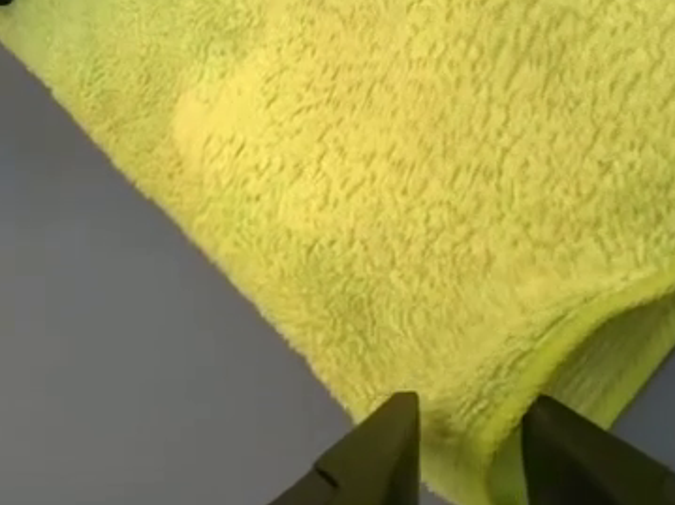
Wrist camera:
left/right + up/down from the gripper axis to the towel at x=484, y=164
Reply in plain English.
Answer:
In the gripper frame, pointing the fingers straight at the towel at x=484, y=164 calls for a shift of 0.2 in right and 1.6 in up.
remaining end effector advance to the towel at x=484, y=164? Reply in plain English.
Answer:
Along the tool axis, the towel at x=484, y=164 sits beyond the tool tip by 1.5 in.
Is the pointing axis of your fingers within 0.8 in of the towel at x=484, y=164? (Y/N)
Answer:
N
